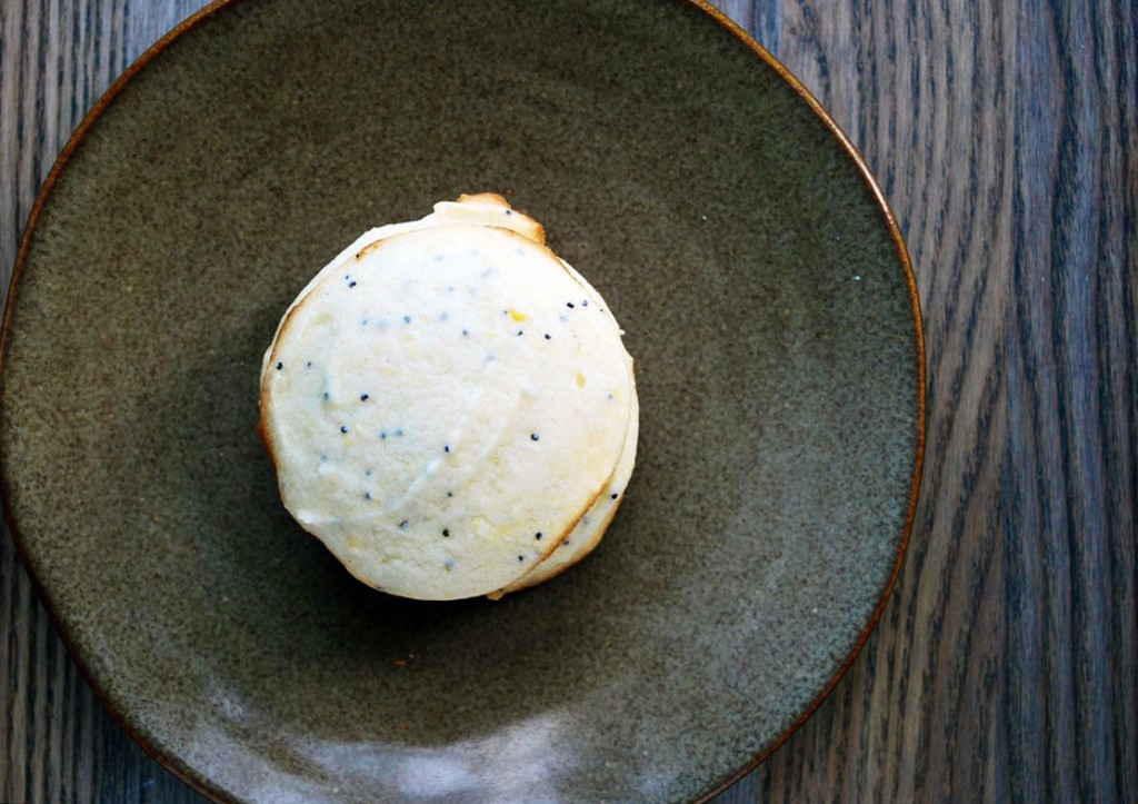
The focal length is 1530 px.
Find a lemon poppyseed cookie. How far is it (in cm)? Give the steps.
Position in the image: (452, 406)
Edges: (435, 207), (469, 594)
Span in pixels = √((469 - 435)² + (594 - 207)²) = 388 px
Real span ≈ 7.6 cm
Distance = focal length · real span / span in pixels = 1530 · 7.6 / 388 = 30.0 cm
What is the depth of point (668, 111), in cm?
32.5
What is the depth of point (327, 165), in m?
0.326
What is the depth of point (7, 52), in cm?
32.8
